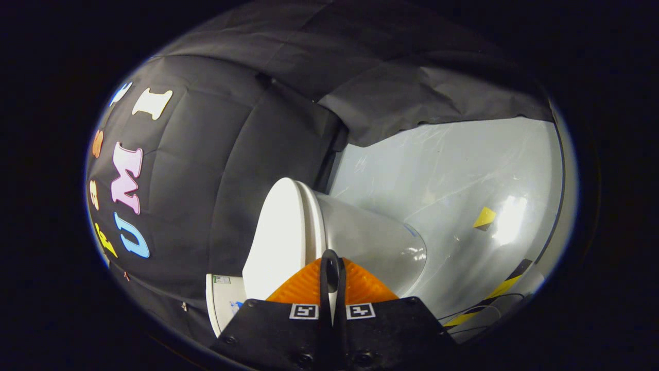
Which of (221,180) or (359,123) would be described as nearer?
(221,180)

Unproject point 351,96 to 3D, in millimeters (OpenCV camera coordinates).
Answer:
(69, -455, 589)

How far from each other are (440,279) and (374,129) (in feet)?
2.388

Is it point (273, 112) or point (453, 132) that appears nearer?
point (453, 132)

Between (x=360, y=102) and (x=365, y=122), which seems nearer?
(x=360, y=102)

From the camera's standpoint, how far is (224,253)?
695 millimetres

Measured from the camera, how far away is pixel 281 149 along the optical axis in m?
0.695

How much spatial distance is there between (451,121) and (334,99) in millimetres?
495

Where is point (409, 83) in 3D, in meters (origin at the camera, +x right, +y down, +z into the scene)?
(0.244, -0.408, 0.401)

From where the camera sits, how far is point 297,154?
74.9 centimetres

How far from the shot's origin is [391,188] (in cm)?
59.5

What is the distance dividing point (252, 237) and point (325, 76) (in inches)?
35.20

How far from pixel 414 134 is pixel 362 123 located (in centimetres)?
27.7

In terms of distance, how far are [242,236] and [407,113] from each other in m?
0.968

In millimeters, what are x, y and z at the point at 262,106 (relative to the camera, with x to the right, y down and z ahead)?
(-303, -415, 579)

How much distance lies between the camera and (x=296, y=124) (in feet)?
2.288

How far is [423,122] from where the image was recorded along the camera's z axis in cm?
52.6

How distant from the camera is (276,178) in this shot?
72.7cm

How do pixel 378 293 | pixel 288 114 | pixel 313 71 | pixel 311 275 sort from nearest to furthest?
pixel 378 293
pixel 311 275
pixel 313 71
pixel 288 114

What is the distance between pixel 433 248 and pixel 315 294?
0.427 meters

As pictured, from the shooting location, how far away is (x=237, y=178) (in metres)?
0.624

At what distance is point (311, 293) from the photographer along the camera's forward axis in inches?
3.35

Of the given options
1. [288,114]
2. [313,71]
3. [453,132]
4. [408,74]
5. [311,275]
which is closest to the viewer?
[311,275]
